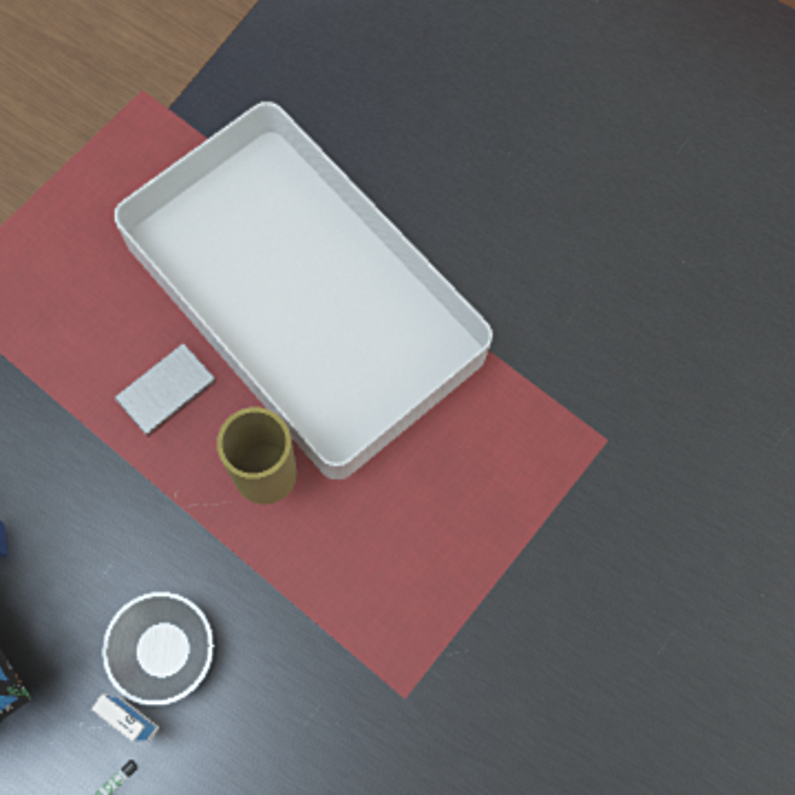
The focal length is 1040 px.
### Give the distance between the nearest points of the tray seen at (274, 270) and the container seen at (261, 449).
0.009 metres.

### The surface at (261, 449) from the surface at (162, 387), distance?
0.096 metres.

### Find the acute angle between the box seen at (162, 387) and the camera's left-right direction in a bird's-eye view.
42°.

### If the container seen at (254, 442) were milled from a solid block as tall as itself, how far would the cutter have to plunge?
0.086 metres.

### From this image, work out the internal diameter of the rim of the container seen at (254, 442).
0.046 metres.

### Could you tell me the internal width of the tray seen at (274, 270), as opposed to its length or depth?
0.167 metres.

